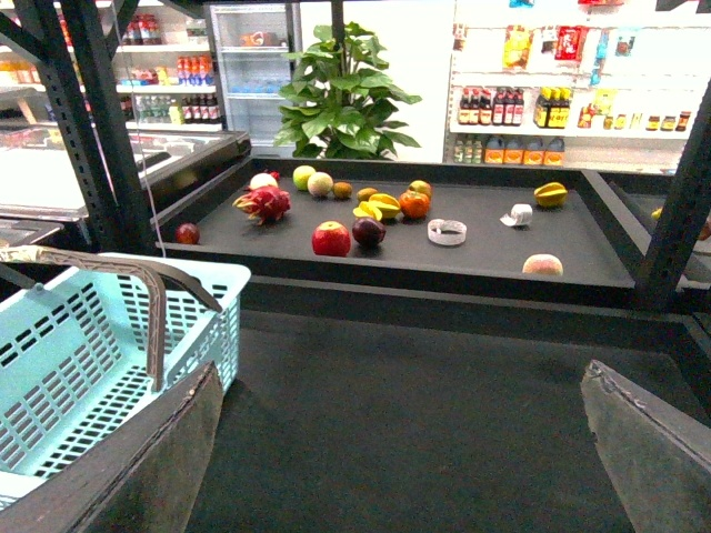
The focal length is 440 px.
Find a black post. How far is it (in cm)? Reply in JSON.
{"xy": [82, 19], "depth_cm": 74.3}
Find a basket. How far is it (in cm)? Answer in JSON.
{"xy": [94, 341], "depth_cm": 68.0}
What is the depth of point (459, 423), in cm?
64.7
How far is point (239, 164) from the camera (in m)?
1.521
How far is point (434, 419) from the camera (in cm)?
65.4
